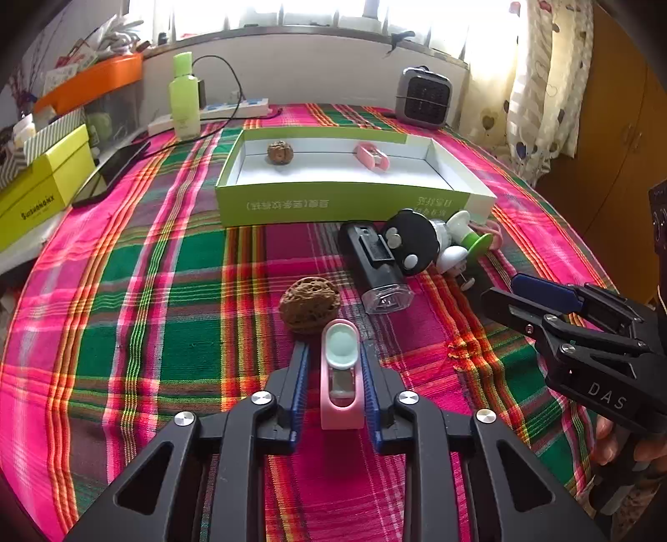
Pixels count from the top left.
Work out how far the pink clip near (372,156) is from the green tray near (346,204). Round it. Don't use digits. Eleven centimetres
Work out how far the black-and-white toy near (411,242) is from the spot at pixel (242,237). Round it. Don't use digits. Twelve centimetres
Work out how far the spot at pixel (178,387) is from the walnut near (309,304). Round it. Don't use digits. Eight centimetres
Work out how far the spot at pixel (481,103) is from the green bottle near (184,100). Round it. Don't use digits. Seventy-nine centimetres
